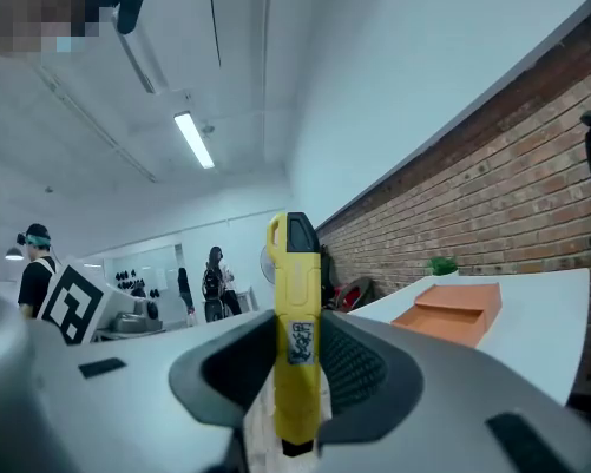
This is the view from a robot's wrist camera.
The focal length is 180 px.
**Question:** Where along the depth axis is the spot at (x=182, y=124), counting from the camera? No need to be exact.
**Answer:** 168 cm.

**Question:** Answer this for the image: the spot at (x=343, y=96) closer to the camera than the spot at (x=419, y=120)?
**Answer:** No.

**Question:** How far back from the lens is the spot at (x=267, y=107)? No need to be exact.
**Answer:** 213 cm.

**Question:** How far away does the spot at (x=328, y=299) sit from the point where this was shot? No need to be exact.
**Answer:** 254 cm.

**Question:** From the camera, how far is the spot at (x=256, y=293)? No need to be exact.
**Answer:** 326 cm.

